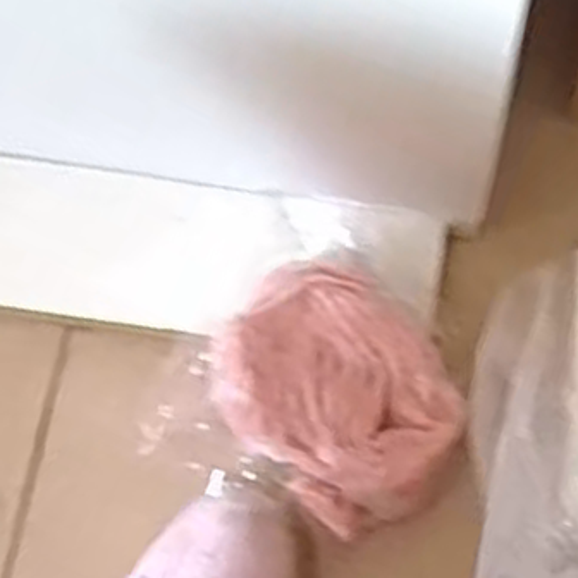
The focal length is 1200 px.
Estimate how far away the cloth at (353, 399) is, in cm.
56.8
